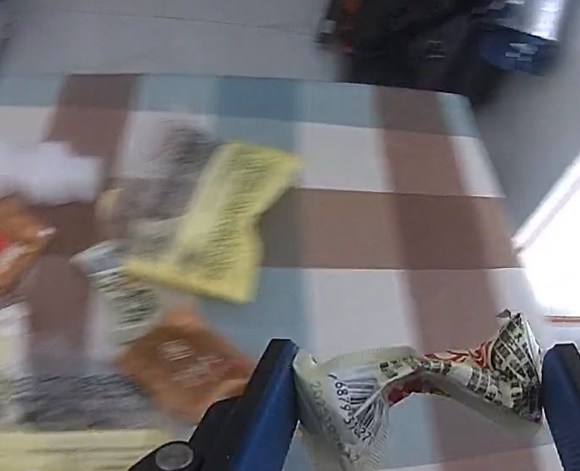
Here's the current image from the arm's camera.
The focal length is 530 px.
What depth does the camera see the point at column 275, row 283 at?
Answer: 32.1 cm
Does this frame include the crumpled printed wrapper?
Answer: yes
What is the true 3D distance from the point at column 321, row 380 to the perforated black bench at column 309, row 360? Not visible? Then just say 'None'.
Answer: None
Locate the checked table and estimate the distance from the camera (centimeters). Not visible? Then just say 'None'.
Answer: column 422, row 200, 37.1 cm
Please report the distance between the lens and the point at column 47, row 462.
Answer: 22.7 cm
